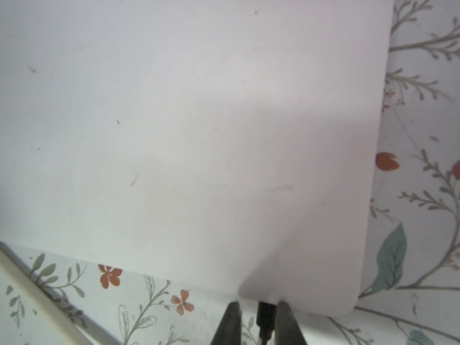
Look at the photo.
**How long is a straight line from the fingertips to the white laptop located at 163,129? (in centimeters) A rough figure will do.**
8

**What depth does the camera see the charger plug located at 266,316 at? (in centimeters) A rough figure will do.**
10

